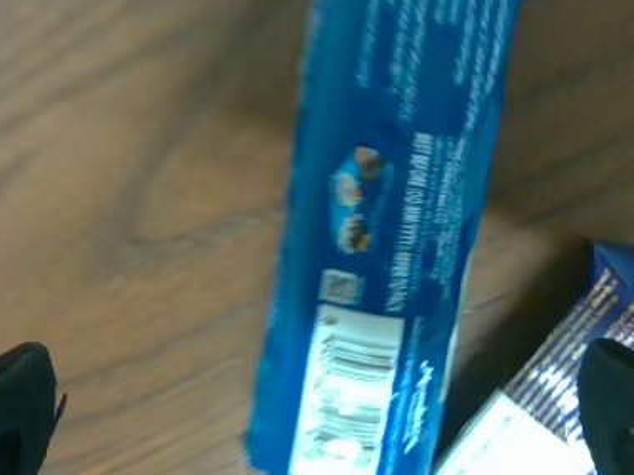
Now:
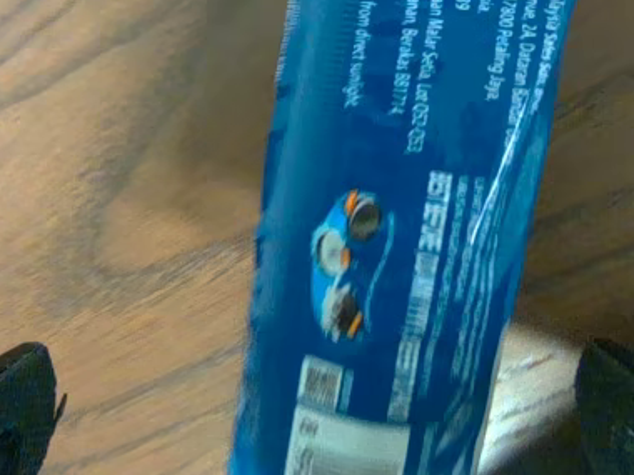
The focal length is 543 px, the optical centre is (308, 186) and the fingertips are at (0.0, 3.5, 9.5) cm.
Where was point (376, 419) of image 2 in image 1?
[379, 313]
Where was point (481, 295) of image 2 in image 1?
[453, 220]
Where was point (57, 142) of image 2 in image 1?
[102, 131]
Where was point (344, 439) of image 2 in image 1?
[356, 327]
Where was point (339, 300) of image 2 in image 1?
[352, 224]
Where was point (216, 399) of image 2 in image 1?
[236, 346]
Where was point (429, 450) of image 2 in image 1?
[417, 338]
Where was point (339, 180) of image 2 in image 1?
[352, 140]
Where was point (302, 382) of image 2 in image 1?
[325, 288]
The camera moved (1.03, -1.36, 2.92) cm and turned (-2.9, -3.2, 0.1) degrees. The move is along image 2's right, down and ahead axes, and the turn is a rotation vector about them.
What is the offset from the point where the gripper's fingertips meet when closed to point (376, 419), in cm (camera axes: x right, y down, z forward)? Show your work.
Same point in image 1: (379, 313)
Lens distortion: small
Corrected for the turn = (379, 313) rotated by (2.9, 3.2, -0.1) degrees = (409, 285)
Shift in y = 285 - 419 = -134 px
Pixels from centre = 285 - 186 = 99 px
Depth = (focal length * move down - pixels from centre * move ahead) / shift = (543 * (-1.36) - 99 * 2.92) / (-134) = (-738.48 - 289.08) / (-134) = -1027.56 / (-134) = 7.7 cm
Right of the camera = (x - centre x) * depth / focal length = (376 - 308) * 7.7 / 543 = 1.0 cm
Down from the camera = (y - centre y) * depth / focal length = (419 - 186) * 7.7 / 543 = 3.3 cm
From the fingertips = (right, down, depth) - fingertips = (1.0, 3.3, 7.7) - (0.0, 3.5, 9.5) = (1.0, -0.2, -1.8) cm
If I closed now, would that point be between the fingertips? yes
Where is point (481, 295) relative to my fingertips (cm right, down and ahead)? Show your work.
Same point in image 1: (453, 220)
Lens distortion: small
Corrected for the turn = (453, 220) rotated by (2.9, 3.2, -0.1) degrees = (486, 193)
Shift in y = 193 - 295 = -102 px
Pixels from centre = 193 - 186 = 7 px
Depth = (focal length * move down - pixels from centre * move ahead) / shift = (543 * (-1.36) - 7 * 2.92) / (-102) = (-738.48 - 20.44) / (-102) = -758.92 / (-102) = 7.4 cm
Right of the camera = (x - centre x) * depth / focal length = (481 - 308) * 7.4 / 543 = 2.4 cm
Down from the camera = (y - centre y) * depth / focal length = (295 - 186) * 7.4 / 543 = 1.5 cm
From the fingertips = (right, down, depth) - fingertips = (2.4, 1.5, 7.4) - (0.0, 3.5, 9.5) = (2.4, -2.0, -2.1) cm
If I closed now, would that point be between the fingertips? no
